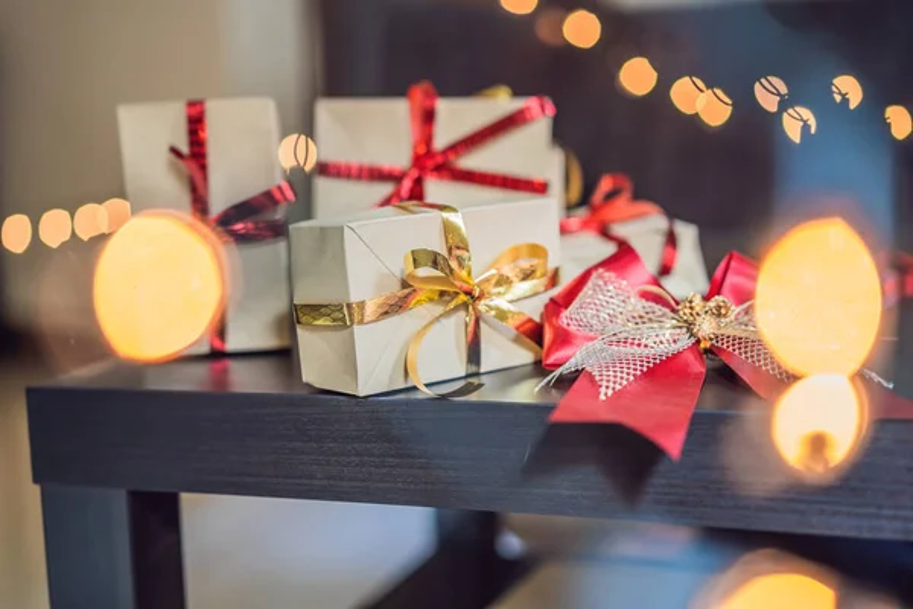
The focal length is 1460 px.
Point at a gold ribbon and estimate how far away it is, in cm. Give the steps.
Location: (451, 290)
Edges: (295, 320), (554, 277)
Apparent size = sqrt((554 - 295)^2 + (320 - 277)^2) = 263 px
Actual size: about 13.9 cm
Distance = focal length * actual size / apparent size = 1460 * 13.9 / 263 = 77.2 cm
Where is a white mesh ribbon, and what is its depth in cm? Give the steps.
Location: (655, 331)
Edges: (560, 322), (758, 337)
Apparent size = sqrt((758 - 560)^2 + (337 - 322)^2) = 199 px
Actual size: about 10.6 cm
Distance = focal length * actual size / apparent size = 1460 * 10.6 / 199 = 77.8 cm
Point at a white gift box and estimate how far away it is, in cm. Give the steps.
Location: (381, 271)
Edges: (299, 326), (557, 244)
Apparent size = sqrt((557 - 299)^2 + (326 - 244)^2) = 271 px
Actual size: about 14.1 cm
Distance = focal length * actual size / apparent size = 1460 * 14.1 / 271 = 76.0 cm
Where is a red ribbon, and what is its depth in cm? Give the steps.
Location: (233, 215)
Edges: (197, 99), (224, 349)
Apparent size = sqrt((224 - 197)^2 + (349 - 99)^2) = 251 px
Actual size: about 14.8 cm
Distance = focal length * actual size / apparent size = 1460 * 14.8 / 251 = 86.1 cm
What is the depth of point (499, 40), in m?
1.017
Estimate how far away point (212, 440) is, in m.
0.780
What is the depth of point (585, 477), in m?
0.726
